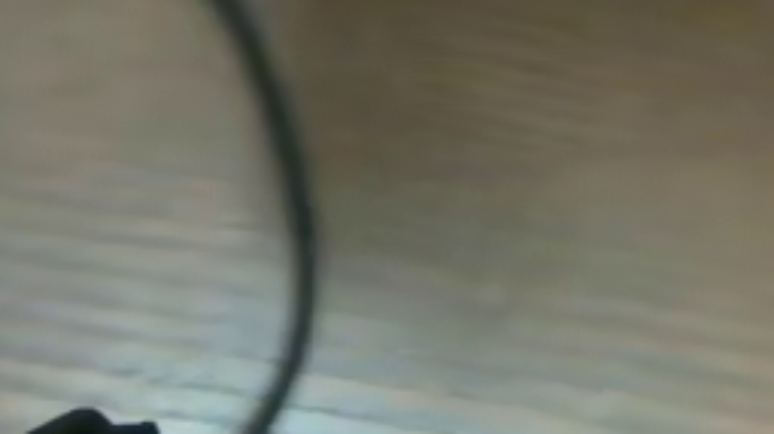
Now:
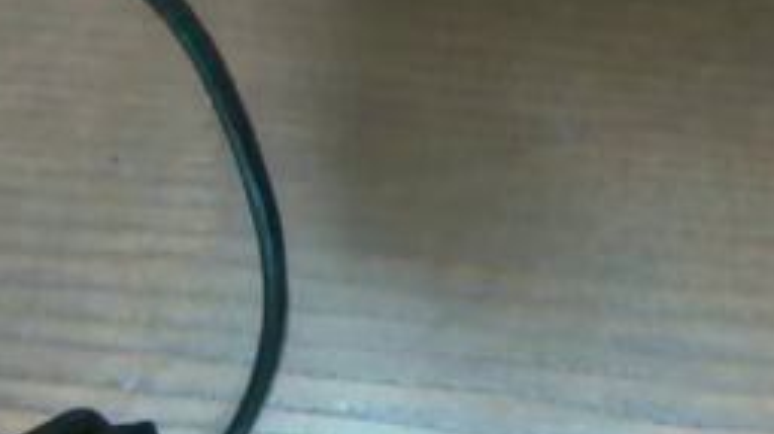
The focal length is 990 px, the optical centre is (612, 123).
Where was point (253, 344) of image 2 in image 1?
[276, 339]
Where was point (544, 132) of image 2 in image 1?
[580, 150]
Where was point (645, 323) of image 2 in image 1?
[663, 345]
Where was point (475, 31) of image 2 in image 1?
[518, 45]
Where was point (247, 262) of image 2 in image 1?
[275, 255]
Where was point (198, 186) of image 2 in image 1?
[231, 178]
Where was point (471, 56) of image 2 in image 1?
[514, 69]
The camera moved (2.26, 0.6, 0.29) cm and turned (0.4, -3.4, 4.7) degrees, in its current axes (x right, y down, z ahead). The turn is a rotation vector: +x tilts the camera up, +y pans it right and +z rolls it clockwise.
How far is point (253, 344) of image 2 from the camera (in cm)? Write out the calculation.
Same point in image 1: (276, 339)
Lens distortion: small
With the camera's turn undone = (276, 339) rotated by (-0.4, 3.4, -4.7) degrees = (358, 366)
Disparity in x = 358 − 253 = 105 px
Pixels from centre = 358 − 612 = -254 px
Depth = (focal length × move right − pixels from centre × move ahead) / disparity = (990 × 2.26 − (-254) × 0.29) / 105 = (2237.4 − (-73.66)) / 105 = 2311.06 / 105 = 22.0 cm
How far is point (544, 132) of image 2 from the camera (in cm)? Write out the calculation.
Same point in image 1: (580, 150)
Lens distortion: small
With the camera's turn undone = (580, 150) rotated by (-0.4, 3.4, -4.7) degrees = (641, 157)
Disparity in x = 641 − 544 = 97 px
Pixels from centre = 641 − 612 = 29 px
Depth = (focal length × move right − pixels from centre × move ahead) / disparity = (990 × 2.26 − 29 × 0.29) / 97 = (2237.4 − 8.41) / 97 = 2228.99 / 97 = 23.0 cm
